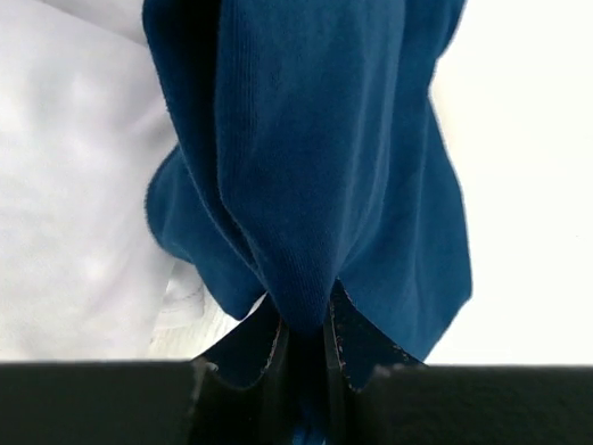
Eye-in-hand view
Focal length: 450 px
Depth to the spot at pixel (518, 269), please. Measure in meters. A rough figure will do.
about 0.28 m
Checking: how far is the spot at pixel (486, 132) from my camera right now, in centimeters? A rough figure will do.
about 26 cm
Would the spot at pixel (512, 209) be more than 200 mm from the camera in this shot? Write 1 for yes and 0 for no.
1
